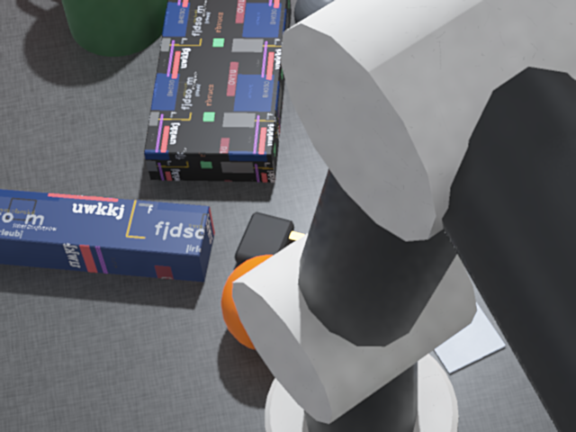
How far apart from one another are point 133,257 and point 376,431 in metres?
0.254

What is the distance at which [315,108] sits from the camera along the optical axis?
2.055ft

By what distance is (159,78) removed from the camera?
1.212 meters

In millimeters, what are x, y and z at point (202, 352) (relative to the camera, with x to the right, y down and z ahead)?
(-63, 100, 1111)

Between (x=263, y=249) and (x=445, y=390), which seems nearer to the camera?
(x=445, y=390)

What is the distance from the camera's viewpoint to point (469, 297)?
2.938ft

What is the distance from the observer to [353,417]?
95.9 cm

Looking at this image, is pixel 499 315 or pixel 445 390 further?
pixel 445 390

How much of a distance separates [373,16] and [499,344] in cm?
56.0

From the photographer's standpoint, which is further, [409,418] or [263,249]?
[263,249]

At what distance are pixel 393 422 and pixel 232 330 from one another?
0.513ft

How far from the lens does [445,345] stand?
1.097 meters

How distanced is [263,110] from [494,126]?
0.629 m

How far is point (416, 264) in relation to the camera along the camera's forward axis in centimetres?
73.5

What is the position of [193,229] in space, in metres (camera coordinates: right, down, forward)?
(-0.071, 0.010, 1.127)

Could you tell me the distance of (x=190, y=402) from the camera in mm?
1088

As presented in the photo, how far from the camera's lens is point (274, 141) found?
1.176 metres
